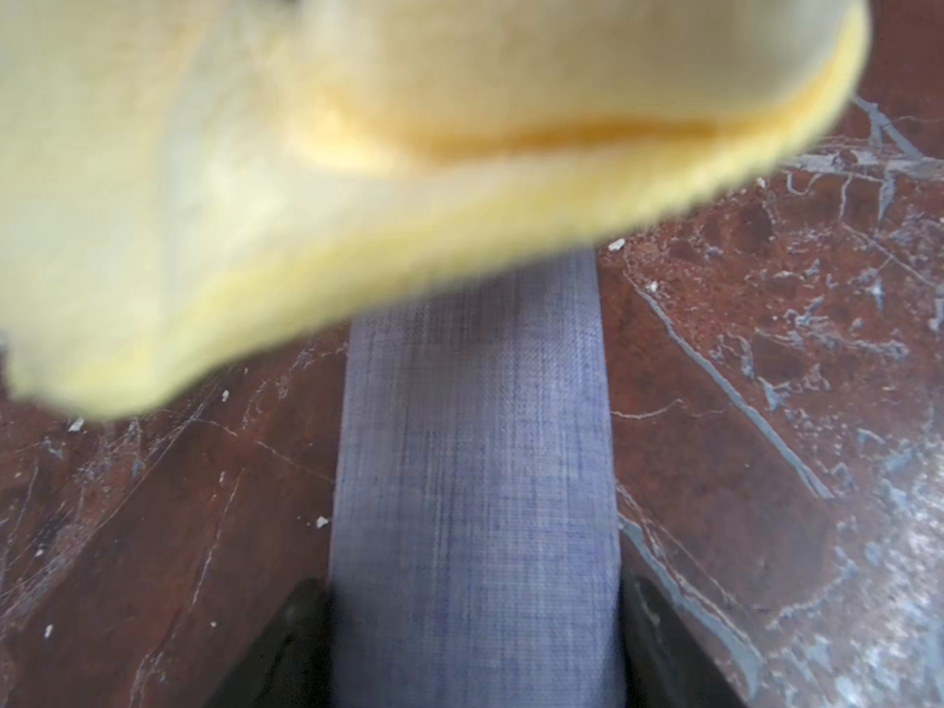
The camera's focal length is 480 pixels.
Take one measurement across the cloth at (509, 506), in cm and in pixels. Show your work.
Physical size ≈ 5.5 cm
Opposite edges: (334, 508), (615, 506)
Size in the image = √((615 - 334)² + (508 - 506)²) = 281 px
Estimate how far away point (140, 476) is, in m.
0.17
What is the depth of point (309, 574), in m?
0.14
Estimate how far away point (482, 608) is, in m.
0.08
